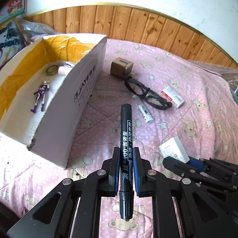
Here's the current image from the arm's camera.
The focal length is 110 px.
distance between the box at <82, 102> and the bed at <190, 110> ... 30.7 cm.
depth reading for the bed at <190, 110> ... 30.5 cm.
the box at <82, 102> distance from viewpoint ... 21.9 cm.
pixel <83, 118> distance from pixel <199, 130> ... 30.4 cm.
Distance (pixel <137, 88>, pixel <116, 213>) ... 29.7 cm.
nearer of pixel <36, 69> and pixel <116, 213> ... Pixel <116, 213>.
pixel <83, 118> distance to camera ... 22.9 cm.
